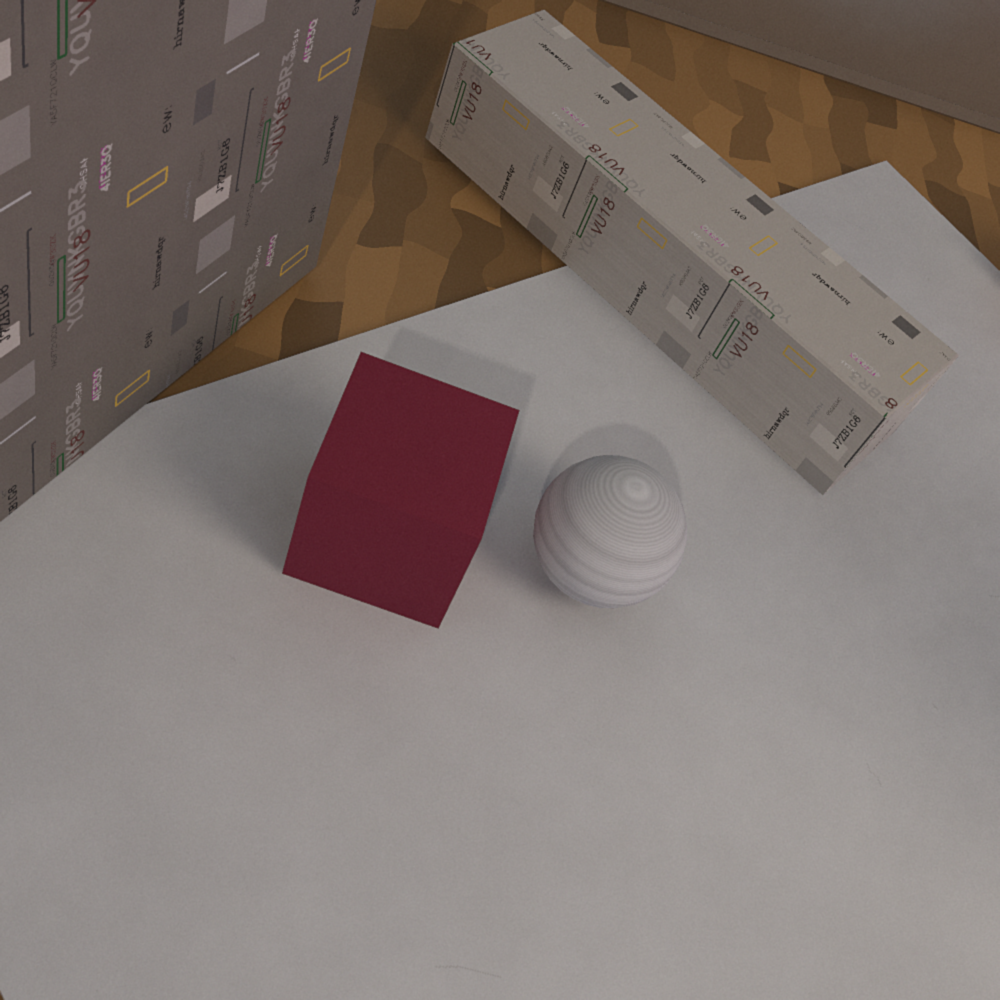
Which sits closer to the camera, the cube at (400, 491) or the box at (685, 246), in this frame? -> cube
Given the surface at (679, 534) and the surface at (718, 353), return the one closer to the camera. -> surface at (679, 534)
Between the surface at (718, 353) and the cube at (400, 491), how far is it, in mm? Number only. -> 149
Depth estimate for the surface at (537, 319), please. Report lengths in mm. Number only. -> 425
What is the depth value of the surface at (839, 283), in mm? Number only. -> 412
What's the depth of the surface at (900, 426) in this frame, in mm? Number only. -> 445
